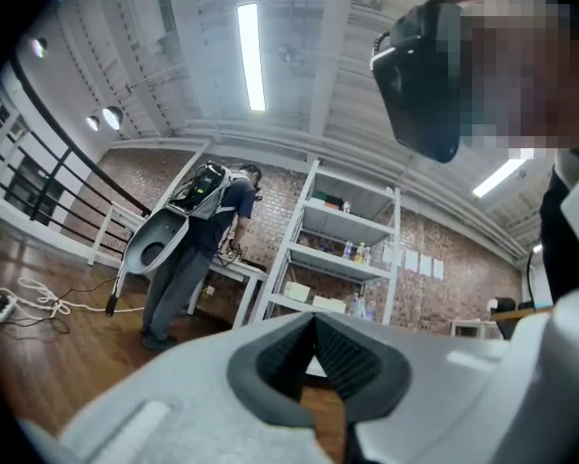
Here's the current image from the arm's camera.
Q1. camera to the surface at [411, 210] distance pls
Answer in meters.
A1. 1.989 m

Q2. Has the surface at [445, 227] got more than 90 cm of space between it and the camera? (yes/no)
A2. Yes

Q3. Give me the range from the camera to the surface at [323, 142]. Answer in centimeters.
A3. 198.7 cm

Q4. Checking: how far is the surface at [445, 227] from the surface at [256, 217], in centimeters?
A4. 313.6 cm

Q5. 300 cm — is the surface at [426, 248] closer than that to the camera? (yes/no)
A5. Yes

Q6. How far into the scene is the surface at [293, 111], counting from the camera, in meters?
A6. 1.972 m

